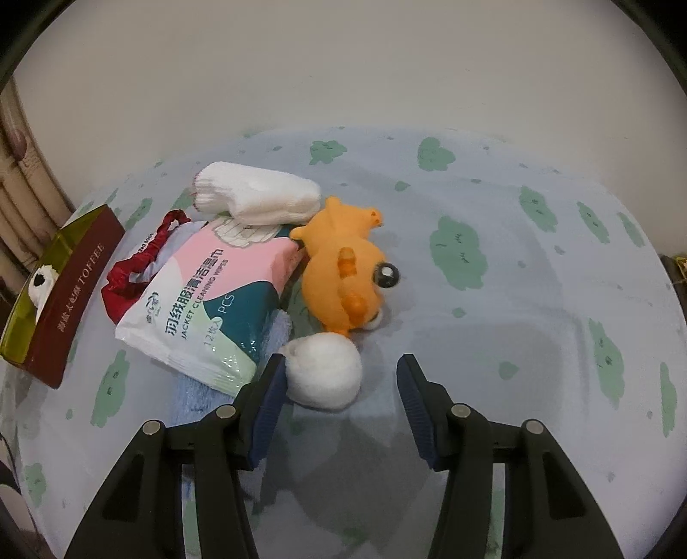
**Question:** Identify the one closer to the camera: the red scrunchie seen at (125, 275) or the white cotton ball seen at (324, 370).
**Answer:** the white cotton ball

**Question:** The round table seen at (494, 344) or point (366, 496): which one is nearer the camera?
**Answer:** point (366, 496)

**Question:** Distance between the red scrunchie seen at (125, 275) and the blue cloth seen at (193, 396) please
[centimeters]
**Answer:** approximately 11.4 cm

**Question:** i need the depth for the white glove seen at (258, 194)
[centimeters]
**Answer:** approximately 14.7 cm

